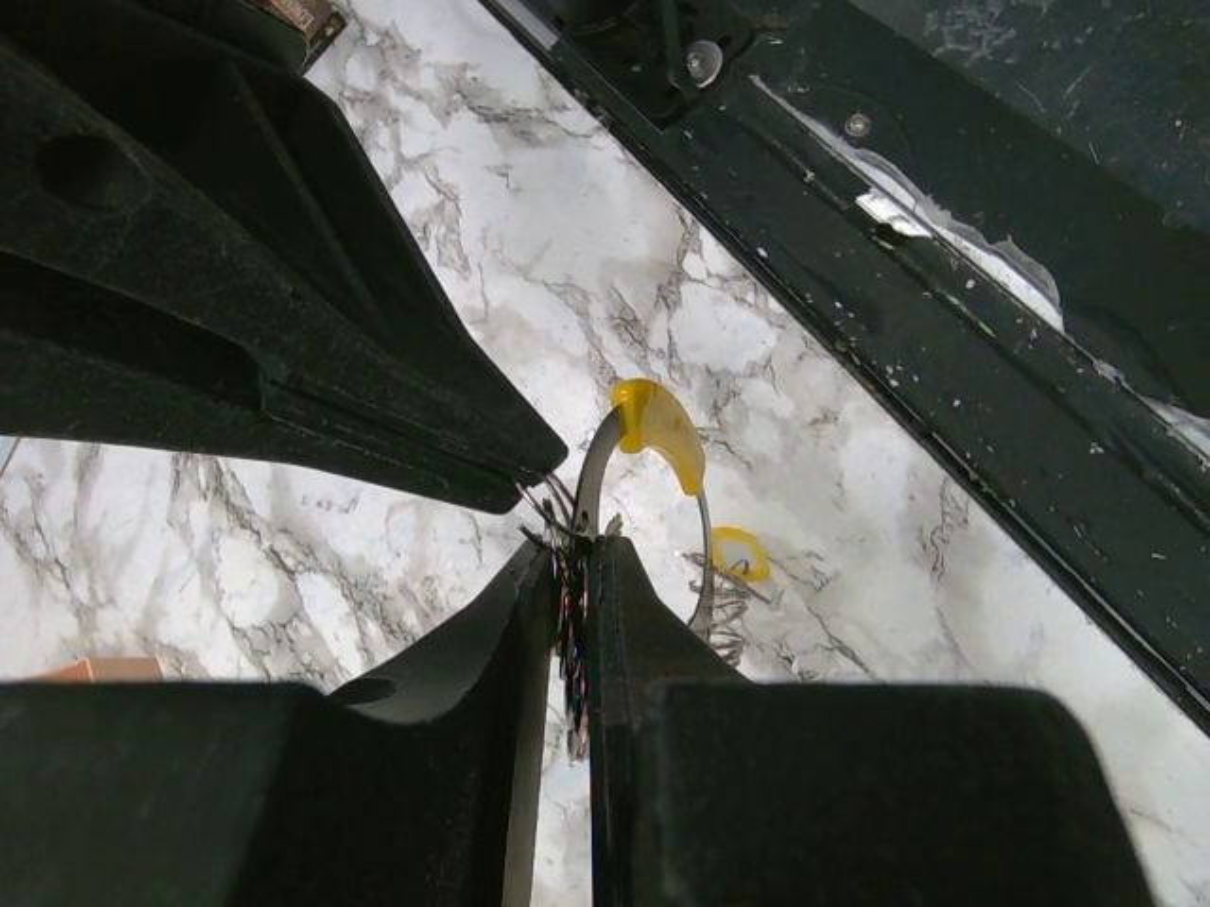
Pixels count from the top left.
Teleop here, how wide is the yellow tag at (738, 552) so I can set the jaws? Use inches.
0.9 in
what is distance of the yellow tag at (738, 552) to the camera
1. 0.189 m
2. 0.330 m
2.
